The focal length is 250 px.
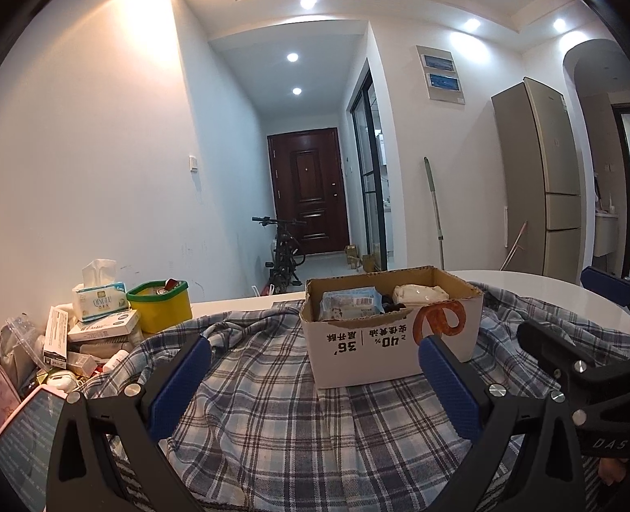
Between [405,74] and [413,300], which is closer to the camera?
[413,300]

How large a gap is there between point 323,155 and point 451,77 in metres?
2.843

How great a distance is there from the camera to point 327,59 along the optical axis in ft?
6.519

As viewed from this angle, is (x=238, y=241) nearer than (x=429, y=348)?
No

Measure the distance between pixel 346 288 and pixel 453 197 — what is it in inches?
61.48

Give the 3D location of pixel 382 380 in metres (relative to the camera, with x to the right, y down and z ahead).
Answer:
(0.079, 0.145, 0.259)

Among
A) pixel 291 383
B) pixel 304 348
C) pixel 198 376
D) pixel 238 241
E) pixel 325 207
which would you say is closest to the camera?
pixel 198 376

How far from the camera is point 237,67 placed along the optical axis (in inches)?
75.04

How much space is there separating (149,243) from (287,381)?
859mm

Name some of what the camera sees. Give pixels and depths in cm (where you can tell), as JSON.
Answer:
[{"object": "tissue pack", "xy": [98, 300]}, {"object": "bicycle", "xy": [283, 254]}, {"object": "tall refrigerator", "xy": [535, 176]}, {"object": "open cardboard box", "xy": [392, 339], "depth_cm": 24.9}, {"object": "dark brown door", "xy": [308, 193], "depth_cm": 414.7}, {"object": "blue-and-white plaid cloth", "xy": [275, 416], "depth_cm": 22.5}]

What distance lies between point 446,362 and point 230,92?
262.0 cm

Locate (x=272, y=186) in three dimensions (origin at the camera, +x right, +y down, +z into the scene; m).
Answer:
(-0.718, -1.181, 4.109)

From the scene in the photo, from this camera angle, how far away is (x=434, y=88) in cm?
136.5

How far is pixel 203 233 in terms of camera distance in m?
1.376

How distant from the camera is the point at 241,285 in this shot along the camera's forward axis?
1.957 metres

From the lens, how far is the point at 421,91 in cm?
137.6

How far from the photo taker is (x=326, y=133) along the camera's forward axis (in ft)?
12.878

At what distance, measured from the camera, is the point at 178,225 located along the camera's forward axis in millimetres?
1084
